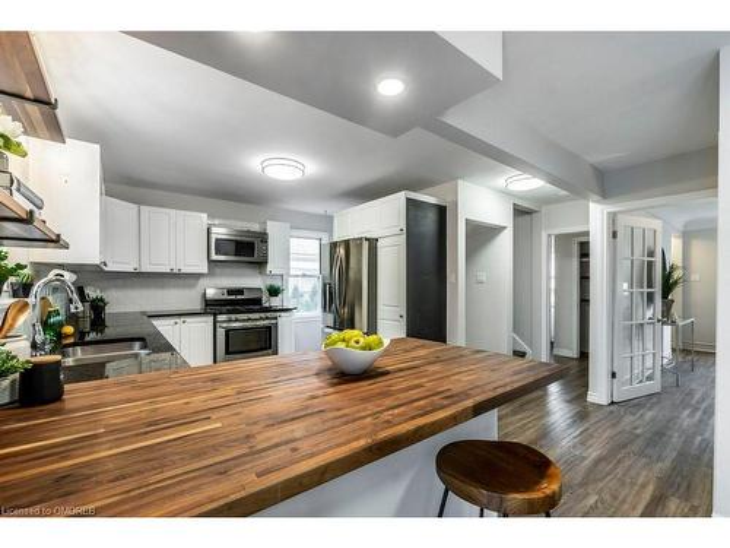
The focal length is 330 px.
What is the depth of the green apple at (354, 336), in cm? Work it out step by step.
Edge pixels: (342, 333), (364, 336)
True span ≈ 8.8 cm
Span in pixels = √((364 - 342)² + (336 - 333)²) = 22 px
Distance = focal length · true span / span in pixels = 330 · 8.8 / 22 = 132.0 cm
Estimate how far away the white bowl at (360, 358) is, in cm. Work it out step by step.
Edge pixels: (324, 353), (389, 343)
True span ≈ 24.7 cm
Span in pixels = √((389 - 324)² + (353 - 343)²) = 66 px
Distance = focal length · true span / span in pixels = 330 · 24.7 / 66 = 123.5 cm
